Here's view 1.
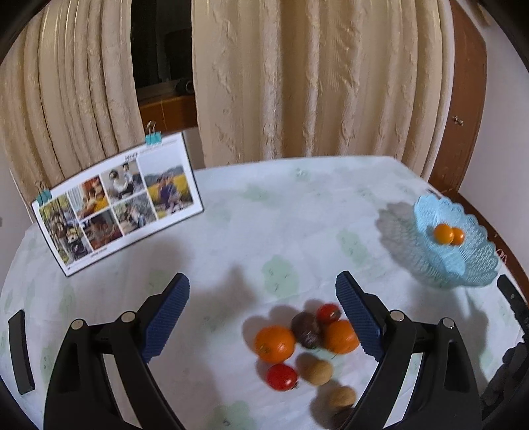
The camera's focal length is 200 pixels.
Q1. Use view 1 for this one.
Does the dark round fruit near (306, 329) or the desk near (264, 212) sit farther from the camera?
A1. the desk

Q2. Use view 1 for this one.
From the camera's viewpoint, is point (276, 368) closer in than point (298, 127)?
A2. yep

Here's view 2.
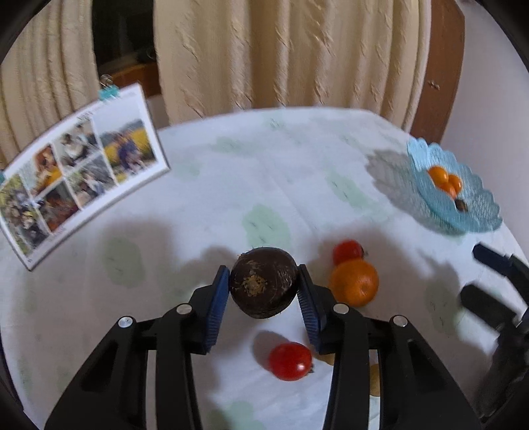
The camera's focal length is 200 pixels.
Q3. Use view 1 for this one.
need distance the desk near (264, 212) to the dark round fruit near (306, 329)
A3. 216 mm

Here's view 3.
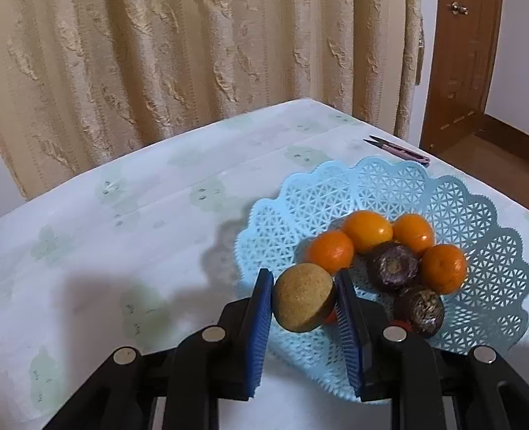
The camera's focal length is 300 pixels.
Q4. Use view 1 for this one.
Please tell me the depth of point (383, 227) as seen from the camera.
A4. 312 mm

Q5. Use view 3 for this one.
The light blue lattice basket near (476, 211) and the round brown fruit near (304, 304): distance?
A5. 201 mm

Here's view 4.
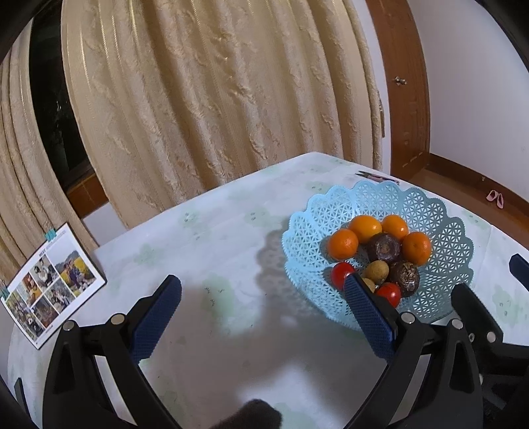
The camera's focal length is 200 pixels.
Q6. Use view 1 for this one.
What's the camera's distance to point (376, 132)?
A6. 717 mm

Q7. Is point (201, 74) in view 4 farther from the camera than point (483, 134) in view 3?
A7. nope

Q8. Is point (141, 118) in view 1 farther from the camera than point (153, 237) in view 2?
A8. yep

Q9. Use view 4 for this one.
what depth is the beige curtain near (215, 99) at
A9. 584 mm

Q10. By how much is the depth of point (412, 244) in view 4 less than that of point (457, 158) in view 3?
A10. 1504 mm

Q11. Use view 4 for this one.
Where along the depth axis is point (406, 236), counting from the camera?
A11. 193 mm

